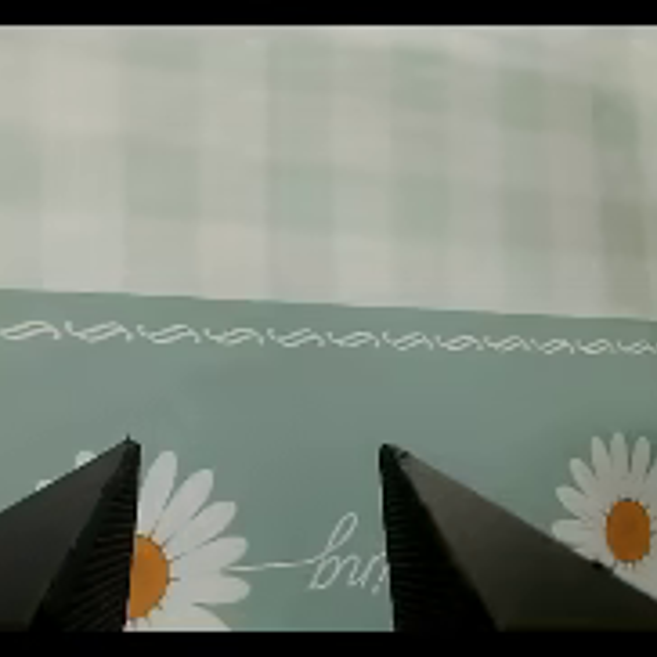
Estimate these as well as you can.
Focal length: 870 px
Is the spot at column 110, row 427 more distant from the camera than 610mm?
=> No.
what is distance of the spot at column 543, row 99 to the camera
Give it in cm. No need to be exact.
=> 55cm.
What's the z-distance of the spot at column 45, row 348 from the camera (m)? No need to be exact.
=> 0.39m.
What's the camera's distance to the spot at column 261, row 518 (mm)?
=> 423mm.
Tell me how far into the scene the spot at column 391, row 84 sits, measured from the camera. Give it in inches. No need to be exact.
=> 20in.
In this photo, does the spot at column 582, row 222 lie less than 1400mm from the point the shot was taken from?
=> Yes.
